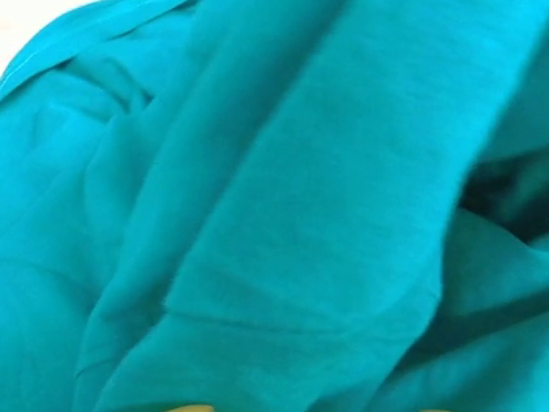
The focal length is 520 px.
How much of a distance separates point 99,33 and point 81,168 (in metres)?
0.11

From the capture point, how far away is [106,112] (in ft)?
0.93

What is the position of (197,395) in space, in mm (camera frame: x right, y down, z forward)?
(-14, 34, 90)

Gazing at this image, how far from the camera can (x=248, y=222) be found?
86mm

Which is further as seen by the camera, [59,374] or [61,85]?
[61,85]

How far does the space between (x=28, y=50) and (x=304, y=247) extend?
0.900 ft

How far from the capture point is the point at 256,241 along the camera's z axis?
0.09 meters

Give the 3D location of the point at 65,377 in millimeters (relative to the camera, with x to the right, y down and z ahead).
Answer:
(-85, 70, 209)

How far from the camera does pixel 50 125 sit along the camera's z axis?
0.890 feet

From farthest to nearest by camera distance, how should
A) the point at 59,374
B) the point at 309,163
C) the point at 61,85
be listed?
the point at 61,85, the point at 59,374, the point at 309,163

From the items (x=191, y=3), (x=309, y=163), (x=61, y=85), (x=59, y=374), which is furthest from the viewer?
(x=191, y=3)

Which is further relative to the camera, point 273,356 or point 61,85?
point 61,85

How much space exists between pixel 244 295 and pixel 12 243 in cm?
18.0

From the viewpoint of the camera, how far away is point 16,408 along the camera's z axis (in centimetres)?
20.6

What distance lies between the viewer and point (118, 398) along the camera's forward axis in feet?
0.31

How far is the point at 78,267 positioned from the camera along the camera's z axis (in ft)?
0.74

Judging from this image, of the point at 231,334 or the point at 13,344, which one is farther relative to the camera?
the point at 13,344

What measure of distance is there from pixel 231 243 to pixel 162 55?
0.23 m

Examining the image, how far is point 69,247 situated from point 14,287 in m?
0.03

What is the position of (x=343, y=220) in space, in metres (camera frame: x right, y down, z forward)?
(0.011, 0.002, 0.083)

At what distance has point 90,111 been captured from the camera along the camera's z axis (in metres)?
0.28

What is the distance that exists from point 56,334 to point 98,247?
0.04 meters

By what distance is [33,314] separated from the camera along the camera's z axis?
221mm
